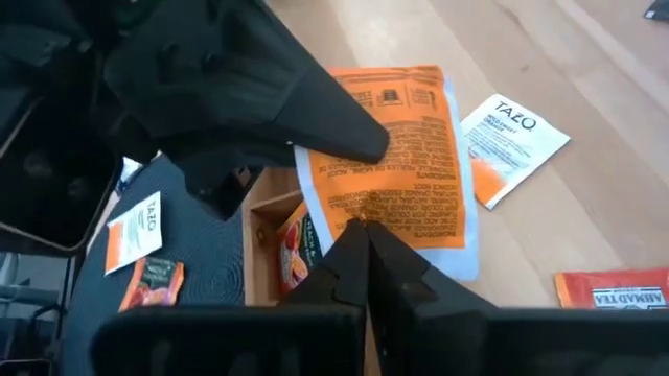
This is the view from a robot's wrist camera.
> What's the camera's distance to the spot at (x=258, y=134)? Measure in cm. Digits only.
12.2
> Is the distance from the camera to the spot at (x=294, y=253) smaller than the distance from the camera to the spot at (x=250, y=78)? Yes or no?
No.
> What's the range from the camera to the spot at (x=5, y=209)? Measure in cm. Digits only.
10.2
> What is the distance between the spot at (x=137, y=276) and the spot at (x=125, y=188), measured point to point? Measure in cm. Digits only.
12.4
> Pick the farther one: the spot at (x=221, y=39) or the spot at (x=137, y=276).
spot at (x=137, y=276)
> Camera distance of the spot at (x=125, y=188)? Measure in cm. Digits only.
40.9
